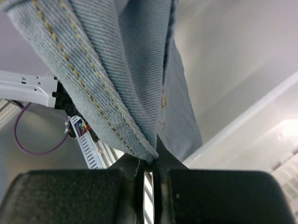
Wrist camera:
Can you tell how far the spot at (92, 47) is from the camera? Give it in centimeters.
Approx. 7.3 cm
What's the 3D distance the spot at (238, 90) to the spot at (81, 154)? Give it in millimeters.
Approx. 461 mm
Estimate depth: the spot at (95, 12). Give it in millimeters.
Approx. 72 mm
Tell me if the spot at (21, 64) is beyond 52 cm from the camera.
Yes
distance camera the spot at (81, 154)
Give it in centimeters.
Approx. 53.4 cm
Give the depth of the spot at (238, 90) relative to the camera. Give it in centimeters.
Approx. 43.0 cm
